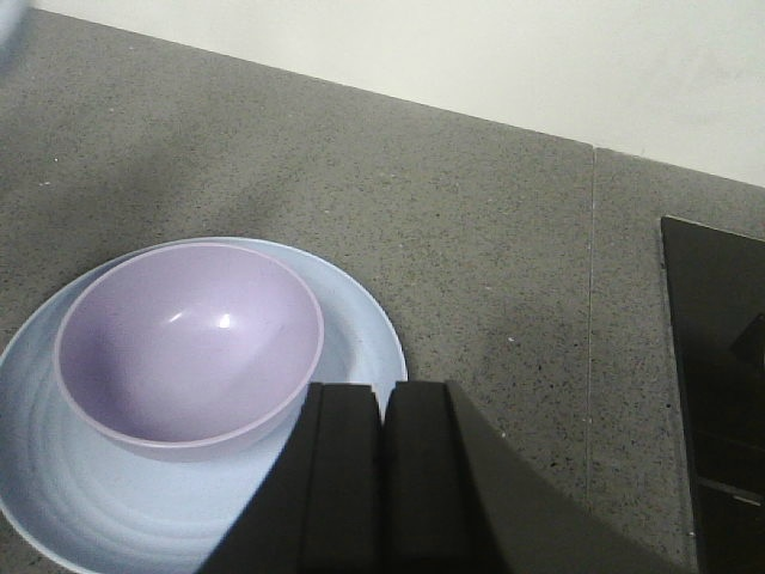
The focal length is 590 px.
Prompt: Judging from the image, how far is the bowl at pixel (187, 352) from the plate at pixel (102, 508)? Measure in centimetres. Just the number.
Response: 9.3

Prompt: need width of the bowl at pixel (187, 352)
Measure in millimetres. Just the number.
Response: 128

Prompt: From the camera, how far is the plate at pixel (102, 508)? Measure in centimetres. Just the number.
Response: 28.9

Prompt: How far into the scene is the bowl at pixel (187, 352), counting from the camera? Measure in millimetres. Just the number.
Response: 351

